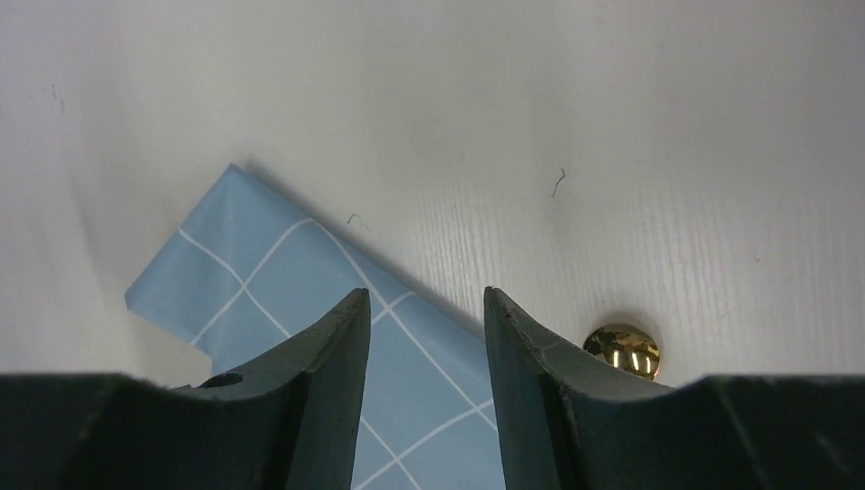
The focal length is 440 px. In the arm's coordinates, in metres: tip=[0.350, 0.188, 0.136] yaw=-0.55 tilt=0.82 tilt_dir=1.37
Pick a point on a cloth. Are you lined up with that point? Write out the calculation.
Cloth: at (250, 273)
Going straight down, the gripper lands at: (501, 248)
Error right in the image ~ -0.174 m
Error up in the image ~ -0.022 m
Image right, in the arm's axes = (cos(yaw), sin(yaw)) = (cos(-0.55), sin(-0.55)) = (0.853, -0.523)
Image up, in the arm's axes = (-sin(yaw), cos(yaw)) = (0.523, 0.853)
Move = error right * image right + error up * image up = -0.174 * (0.853, -0.523) + (-0.022) * (0.523, 0.853) = (-0.160, 0.072) m
Target = tip + move = (0.350, 0.188) + (-0.160, 0.072) = (0.190, 0.260) m
Distance to move = sqrt((-0.160)**2 + 0.072**2) = 0.175 m
Lined up (within 0.02 m)? 0.175 >= 0.02, so no
